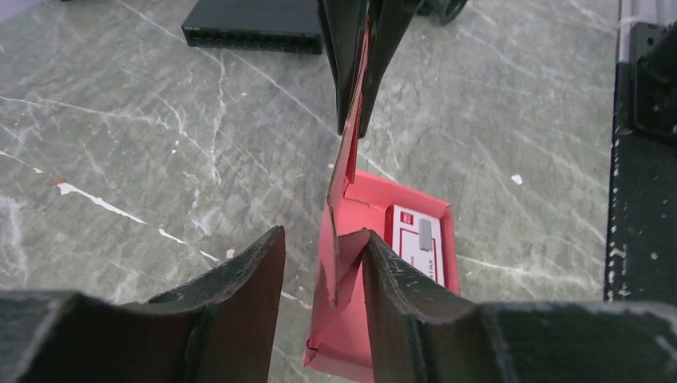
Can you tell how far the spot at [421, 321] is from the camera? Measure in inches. 2.4 in
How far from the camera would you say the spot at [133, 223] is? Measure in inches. 10.7 in
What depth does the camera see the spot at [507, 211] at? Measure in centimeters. 27.7 cm
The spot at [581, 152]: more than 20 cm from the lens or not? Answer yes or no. yes
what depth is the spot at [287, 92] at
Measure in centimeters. 35.8 cm
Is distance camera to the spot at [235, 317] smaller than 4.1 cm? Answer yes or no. no
